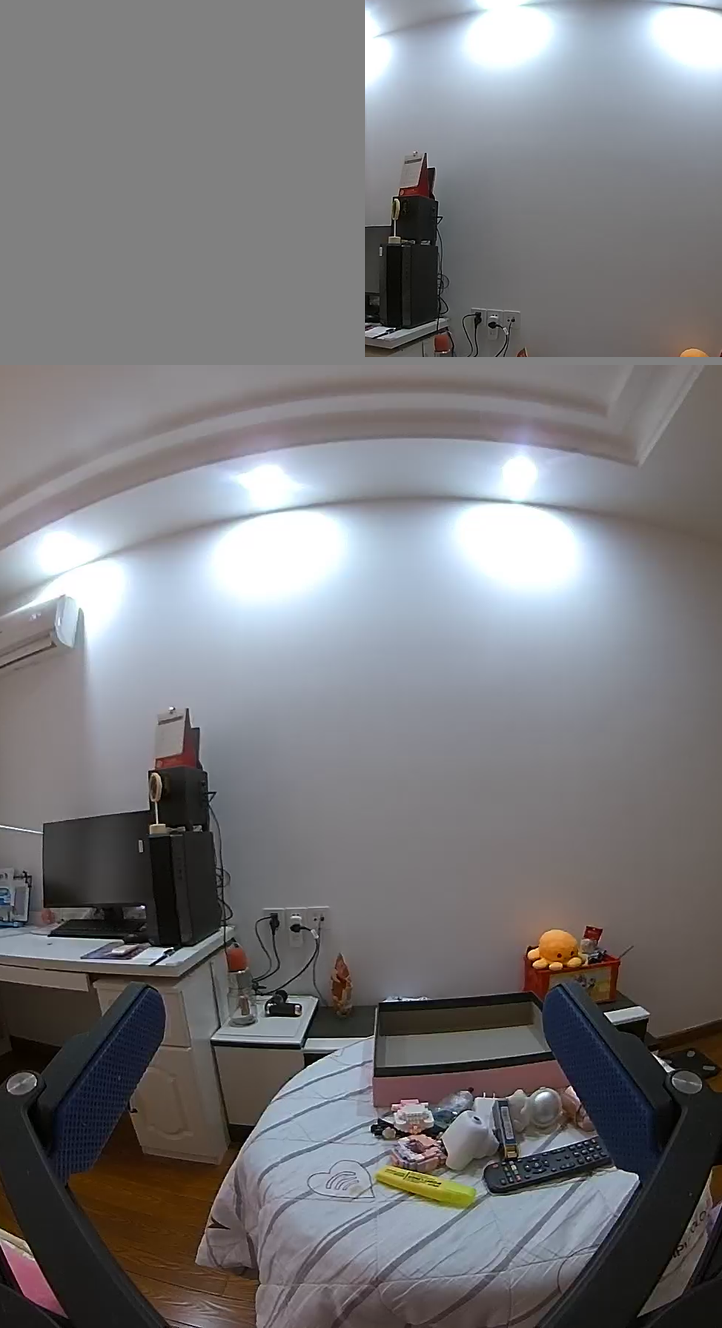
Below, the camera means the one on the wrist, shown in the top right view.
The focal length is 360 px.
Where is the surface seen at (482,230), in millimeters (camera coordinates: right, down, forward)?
(-299, 254, 1730)

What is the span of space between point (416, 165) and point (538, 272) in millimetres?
772

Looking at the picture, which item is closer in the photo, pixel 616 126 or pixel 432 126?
pixel 616 126

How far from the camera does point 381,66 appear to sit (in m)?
2.127

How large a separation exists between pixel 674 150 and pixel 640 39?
2.212ft

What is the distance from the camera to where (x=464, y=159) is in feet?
6.034

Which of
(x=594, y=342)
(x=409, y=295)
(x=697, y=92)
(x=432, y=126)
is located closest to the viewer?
(x=409, y=295)

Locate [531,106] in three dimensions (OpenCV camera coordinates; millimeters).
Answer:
(-63, -378, 1845)

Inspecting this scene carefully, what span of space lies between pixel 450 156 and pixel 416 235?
0.507 meters

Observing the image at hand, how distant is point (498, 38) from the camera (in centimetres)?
199.2

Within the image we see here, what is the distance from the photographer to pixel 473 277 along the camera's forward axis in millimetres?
1685

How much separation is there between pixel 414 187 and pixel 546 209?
24.73 inches

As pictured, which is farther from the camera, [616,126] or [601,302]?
[616,126]

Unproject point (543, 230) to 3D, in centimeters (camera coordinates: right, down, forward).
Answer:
(0.0, 24.9, 168.0)

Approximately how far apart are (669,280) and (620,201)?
43.5cm

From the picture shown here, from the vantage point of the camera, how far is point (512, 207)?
5.681 ft

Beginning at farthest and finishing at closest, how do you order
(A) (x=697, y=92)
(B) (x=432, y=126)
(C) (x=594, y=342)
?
(B) (x=432, y=126) → (A) (x=697, y=92) → (C) (x=594, y=342)

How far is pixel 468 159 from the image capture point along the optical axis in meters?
1.835

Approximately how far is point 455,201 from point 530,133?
20.11 inches

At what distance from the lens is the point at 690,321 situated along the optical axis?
146.8 cm

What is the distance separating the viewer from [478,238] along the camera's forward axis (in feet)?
5.660

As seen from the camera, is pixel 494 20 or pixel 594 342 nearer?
pixel 594 342

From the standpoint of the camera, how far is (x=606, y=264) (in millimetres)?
1595
